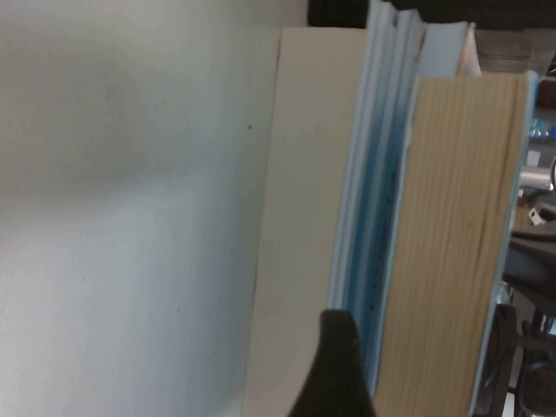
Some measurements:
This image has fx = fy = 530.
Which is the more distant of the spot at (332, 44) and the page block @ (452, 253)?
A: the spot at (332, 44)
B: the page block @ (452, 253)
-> A
